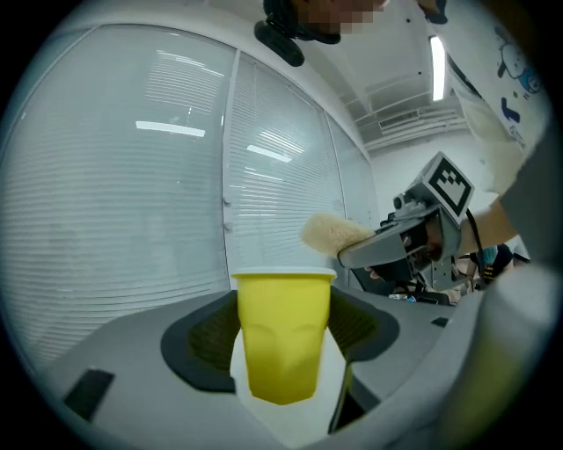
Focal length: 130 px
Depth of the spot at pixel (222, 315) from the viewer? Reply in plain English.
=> Measured from the camera, the spot at pixel (222, 315) is 7.6 centimeters away.
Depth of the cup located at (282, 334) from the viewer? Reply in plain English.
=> Measured from the camera, the cup located at (282, 334) is 7.1 centimeters away.
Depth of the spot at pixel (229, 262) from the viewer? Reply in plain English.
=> Measured from the camera, the spot at pixel (229, 262) is 43.7 centimeters away.
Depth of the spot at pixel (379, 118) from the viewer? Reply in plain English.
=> Measured from the camera, the spot at pixel (379, 118) is 205.8 centimeters away.
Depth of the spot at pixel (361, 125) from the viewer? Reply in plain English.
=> Measured from the camera, the spot at pixel (361, 125) is 243.0 centimeters away.
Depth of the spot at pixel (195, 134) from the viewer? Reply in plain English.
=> Measured from the camera, the spot at pixel (195, 134) is 38.9 centimeters away.
